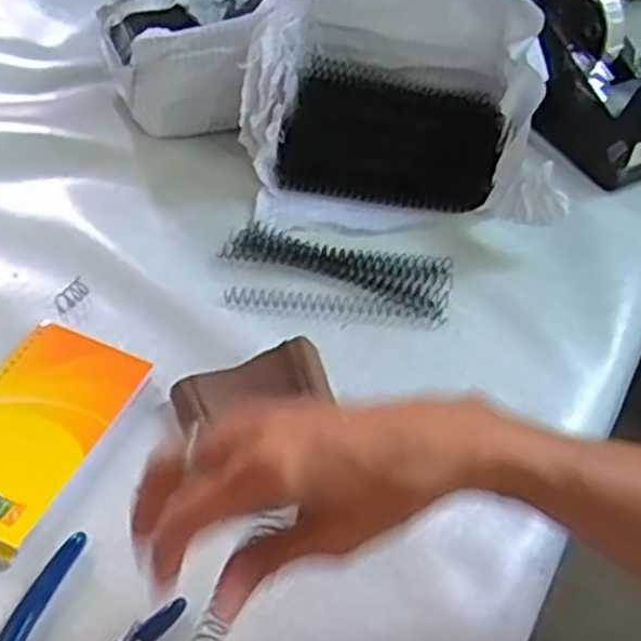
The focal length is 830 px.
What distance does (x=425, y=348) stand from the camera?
1.811ft

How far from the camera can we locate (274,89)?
1.942 ft

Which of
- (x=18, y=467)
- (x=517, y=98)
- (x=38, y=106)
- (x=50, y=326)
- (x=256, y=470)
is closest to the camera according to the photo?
(x=256, y=470)

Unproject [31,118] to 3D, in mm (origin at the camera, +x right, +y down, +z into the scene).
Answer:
(-236, -166, 675)

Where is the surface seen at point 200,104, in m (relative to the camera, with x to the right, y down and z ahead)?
(-0.089, -0.161, 0.608)

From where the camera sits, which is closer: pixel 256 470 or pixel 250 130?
pixel 256 470

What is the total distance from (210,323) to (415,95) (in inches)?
10.35

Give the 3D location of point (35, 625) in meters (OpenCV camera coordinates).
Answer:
(-0.138, 0.147, 0.418)

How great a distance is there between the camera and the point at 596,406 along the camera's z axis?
0.526 meters

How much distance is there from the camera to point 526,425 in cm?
36.1

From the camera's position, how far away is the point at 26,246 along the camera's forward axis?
1.914 ft

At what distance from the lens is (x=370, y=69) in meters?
0.658

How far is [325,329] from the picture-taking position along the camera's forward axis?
0.555 meters

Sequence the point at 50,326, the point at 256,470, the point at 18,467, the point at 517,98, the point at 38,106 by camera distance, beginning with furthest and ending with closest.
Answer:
1. the point at 38,106
2. the point at 517,98
3. the point at 50,326
4. the point at 18,467
5. the point at 256,470

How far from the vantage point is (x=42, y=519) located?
1.471 feet

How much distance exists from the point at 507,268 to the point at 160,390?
0.265m

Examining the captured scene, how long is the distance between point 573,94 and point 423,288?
8.67 inches

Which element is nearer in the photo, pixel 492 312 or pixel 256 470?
pixel 256 470

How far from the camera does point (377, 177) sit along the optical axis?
643 mm

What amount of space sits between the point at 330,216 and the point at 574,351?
7.98 inches

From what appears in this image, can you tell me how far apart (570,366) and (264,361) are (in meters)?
0.203

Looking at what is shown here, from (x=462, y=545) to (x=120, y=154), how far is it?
15.55 inches

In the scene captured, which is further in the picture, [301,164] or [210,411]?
[301,164]
